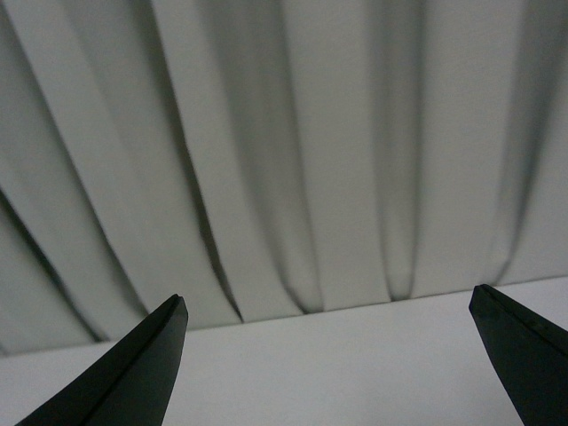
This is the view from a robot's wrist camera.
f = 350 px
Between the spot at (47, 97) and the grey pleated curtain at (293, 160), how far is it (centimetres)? About 24 cm
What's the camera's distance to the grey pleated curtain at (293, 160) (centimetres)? About 39 cm
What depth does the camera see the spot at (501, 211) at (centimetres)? About 43 cm
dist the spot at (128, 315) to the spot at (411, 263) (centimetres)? About 40 cm
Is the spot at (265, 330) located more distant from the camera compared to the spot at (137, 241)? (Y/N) Y
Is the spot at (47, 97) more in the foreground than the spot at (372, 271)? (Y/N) Y
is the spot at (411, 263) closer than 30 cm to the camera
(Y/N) N
